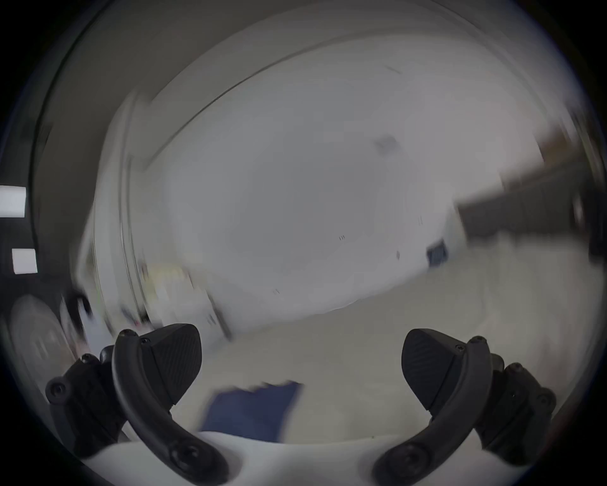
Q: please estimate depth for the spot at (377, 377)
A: 39.5 cm.
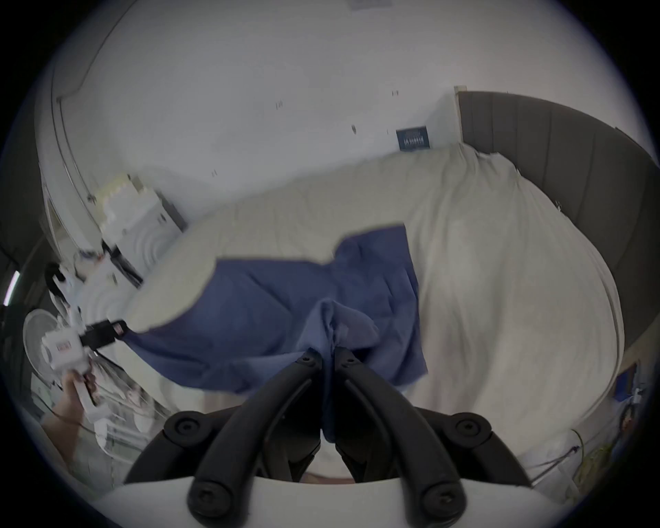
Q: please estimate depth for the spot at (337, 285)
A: 35.7 cm.
